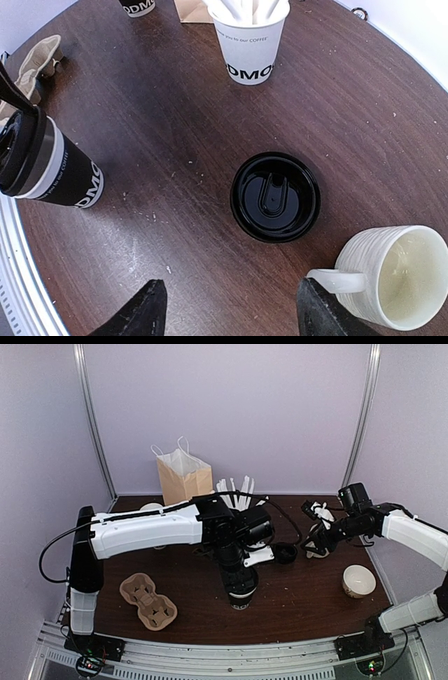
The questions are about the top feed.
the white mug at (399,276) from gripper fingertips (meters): 0.229
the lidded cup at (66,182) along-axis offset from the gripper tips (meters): 0.110
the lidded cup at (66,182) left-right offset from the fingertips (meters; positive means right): -0.159
